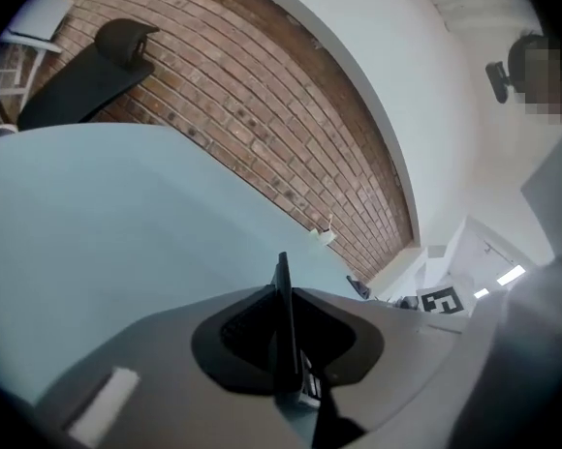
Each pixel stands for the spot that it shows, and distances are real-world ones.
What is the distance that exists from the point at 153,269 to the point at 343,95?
2.832ft

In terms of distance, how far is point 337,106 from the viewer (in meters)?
0.536

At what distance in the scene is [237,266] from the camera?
22.0cm

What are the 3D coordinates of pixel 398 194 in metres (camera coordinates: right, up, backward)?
(0.892, 0.222, -0.920)

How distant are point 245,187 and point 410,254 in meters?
1.834

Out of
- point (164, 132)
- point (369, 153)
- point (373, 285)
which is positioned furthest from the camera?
point (373, 285)

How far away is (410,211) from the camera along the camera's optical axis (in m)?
0.954

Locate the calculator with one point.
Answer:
(282, 318)

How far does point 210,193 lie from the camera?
0.323m

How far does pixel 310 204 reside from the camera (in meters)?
0.776

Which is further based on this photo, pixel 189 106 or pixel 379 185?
pixel 379 185

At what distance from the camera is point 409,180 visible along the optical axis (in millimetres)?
704

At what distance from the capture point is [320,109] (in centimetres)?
53.2

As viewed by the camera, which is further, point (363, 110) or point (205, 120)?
point (363, 110)

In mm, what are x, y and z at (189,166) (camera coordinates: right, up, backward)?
(-238, 148, -328)

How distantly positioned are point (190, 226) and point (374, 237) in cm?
128.8

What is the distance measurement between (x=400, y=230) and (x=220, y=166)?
1.560 meters

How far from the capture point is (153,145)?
0.252 meters
